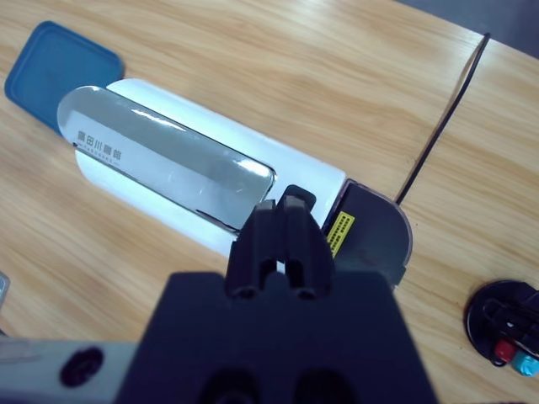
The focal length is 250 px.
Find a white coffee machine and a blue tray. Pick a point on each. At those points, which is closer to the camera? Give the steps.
White coffee machine: pixel (202, 194), depth ~ 16.2 cm
Blue tray: pixel (55, 63), depth ~ 45.2 cm
Comparison: 16.2 < 45.2
Closer: white coffee machine
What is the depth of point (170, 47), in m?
0.424
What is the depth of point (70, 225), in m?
0.429
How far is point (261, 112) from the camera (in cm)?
39.5
